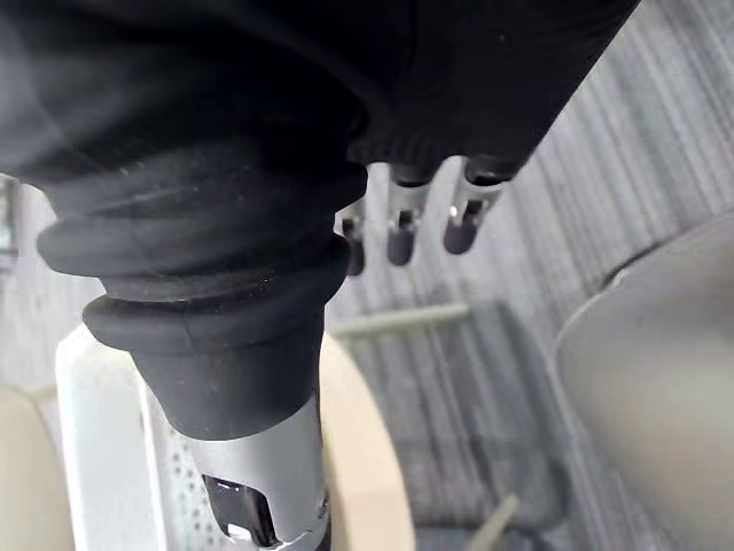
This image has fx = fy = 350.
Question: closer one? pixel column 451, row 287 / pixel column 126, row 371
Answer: Pixel column 126, row 371.

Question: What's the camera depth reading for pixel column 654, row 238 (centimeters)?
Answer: ~51.6 centimetres.

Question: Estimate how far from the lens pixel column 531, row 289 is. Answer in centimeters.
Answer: ~61.1 centimetres.

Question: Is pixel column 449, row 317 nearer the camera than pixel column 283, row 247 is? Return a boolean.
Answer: False

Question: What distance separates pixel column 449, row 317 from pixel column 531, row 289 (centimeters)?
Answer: ~15.9 centimetres.

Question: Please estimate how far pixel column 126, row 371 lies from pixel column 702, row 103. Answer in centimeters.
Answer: ~88.7 centimetres.

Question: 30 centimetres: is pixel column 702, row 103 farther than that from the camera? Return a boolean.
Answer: True

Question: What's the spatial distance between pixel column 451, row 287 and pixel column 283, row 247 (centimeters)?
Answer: ~66.6 centimetres.

